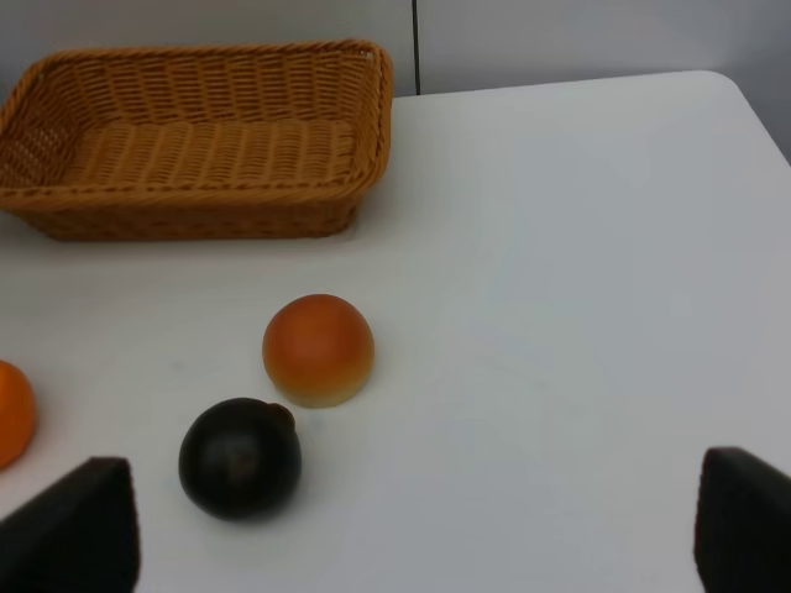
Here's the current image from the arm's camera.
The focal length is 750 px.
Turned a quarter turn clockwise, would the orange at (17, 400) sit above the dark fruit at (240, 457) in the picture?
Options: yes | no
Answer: yes
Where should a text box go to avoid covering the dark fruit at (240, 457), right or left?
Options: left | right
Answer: right
